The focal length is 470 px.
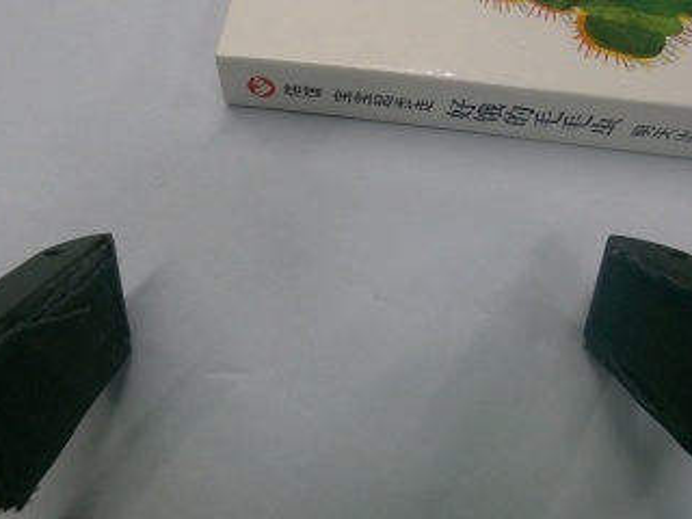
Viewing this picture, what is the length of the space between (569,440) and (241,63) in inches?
4.24

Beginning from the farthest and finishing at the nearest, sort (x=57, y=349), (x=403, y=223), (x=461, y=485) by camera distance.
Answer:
(x=403, y=223) → (x=461, y=485) → (x=57, y=349)

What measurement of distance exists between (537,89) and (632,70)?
2.5cm

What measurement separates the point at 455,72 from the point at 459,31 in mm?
15

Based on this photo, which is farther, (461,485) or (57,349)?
(461,485)

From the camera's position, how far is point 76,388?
6.9cm

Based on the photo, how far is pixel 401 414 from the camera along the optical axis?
0.092 m

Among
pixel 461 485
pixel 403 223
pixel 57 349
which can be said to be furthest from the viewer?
pixel 403 223

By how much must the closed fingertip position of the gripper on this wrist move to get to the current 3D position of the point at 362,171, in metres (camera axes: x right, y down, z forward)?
(-0.001, -0.023, 0.001)

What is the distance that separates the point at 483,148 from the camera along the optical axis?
0.385ft

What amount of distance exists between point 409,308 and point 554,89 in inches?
2.37

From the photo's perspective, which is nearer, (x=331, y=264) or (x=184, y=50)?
(x=331, y=264)

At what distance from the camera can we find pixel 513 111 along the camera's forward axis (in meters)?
0.114

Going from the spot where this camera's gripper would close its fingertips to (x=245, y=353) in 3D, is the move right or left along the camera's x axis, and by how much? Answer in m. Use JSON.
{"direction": "left", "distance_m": 0.026}

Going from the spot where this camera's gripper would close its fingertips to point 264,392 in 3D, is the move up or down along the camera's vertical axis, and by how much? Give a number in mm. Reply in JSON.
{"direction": "down", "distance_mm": 24}

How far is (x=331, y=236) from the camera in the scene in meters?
0.106

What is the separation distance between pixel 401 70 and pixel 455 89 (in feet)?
0.044

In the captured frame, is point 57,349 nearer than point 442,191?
Yes

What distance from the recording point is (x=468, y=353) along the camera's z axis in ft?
0.319

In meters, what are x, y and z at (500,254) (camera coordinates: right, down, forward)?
(0.034, -0.001, 0.106)

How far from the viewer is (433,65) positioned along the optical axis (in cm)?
10.9

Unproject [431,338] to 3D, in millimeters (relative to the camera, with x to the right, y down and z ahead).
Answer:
(18, 16, 98)

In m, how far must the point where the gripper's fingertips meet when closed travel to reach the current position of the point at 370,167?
0.024

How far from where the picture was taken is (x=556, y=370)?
0.318 feet

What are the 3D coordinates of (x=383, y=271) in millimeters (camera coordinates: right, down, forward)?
(8, 3, 103)

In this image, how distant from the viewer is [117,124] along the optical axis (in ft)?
0.374

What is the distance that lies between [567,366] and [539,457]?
0.019 meters
